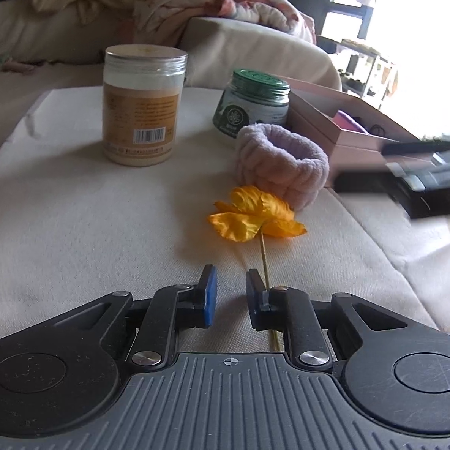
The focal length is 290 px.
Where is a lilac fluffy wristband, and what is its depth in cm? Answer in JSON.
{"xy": [281, 163], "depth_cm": 21.4}
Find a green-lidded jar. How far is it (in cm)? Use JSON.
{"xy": [254, 105], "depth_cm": 27.5}
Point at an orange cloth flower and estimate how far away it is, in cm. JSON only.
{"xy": [256, 213], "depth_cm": 19.6}
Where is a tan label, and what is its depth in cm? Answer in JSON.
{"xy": [143, 121], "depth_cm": 22.1}
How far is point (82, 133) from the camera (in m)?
0.275
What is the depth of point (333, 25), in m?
2.531
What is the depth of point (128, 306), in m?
0.085
